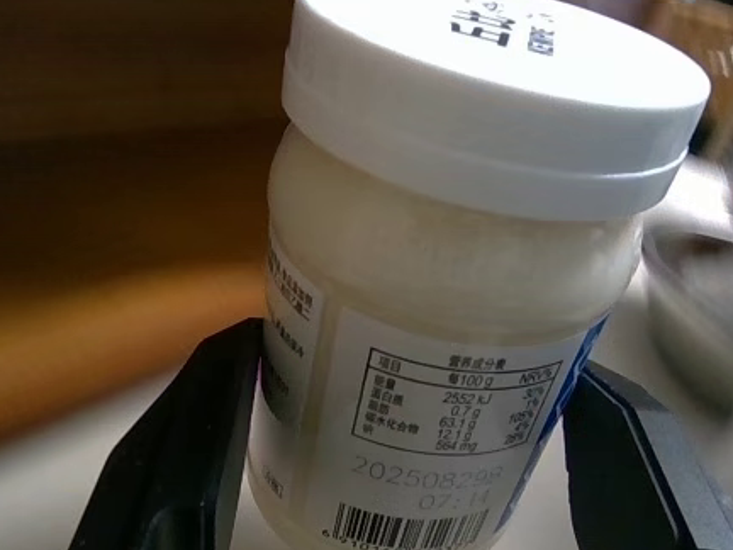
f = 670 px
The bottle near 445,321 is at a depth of 7.9 cm.
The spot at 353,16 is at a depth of 7.5 cm.
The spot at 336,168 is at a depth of 7.9 cm.
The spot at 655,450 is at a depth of 8.3 cm.
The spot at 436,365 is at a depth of 8.3 cm.
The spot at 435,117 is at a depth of 6.8 cm.
